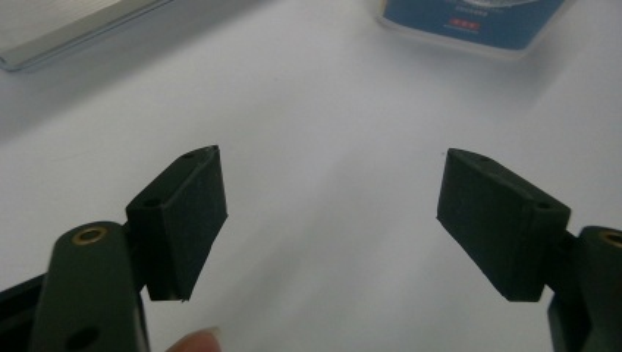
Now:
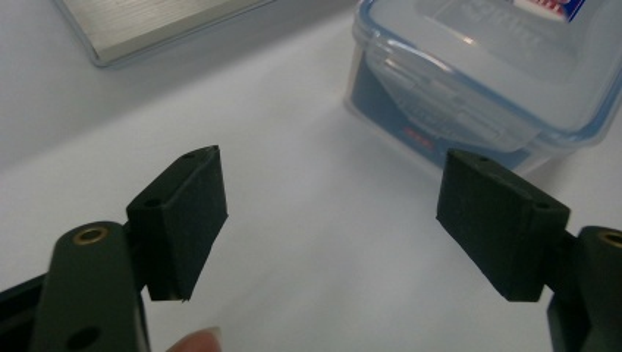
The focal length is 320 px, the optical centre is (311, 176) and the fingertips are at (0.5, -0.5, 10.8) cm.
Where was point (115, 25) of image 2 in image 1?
[21, 22]
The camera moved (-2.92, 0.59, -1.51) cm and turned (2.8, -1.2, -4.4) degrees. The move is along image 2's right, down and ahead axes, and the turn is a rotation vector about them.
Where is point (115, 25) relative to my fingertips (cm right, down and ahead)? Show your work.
Match in image 1: (21, 22)
Lens distortion: small
With the camera's turn undone = (21, 22) rotated by (-2.8, 1.2, 4.4) degrees = (51, 23)
Disparity in x = 51 - 115 = -64 px
Pixels from centre = 51 - 311 = -260 px
Depth = (focal length * move right - pixels from centre * move ahead) / disparity = (320 * (-2.92) - (-260) * (-1.51)) / (-64) = (-934.4 - 392.6) / (-64) = -1327 / (-64) = 20.7 cm
Right of the camera ≈ -12.8 cm
Down from the camera ≈ -9.9 cm
From the fingertips = (right, down, depth) - fingertips = (-12.8, -9.9, 20.7) - (0.5, -0.5, 10.8) = (-13.3, -9.4, 9.9) cm
If I closed now, would that point be between the fingertips? no
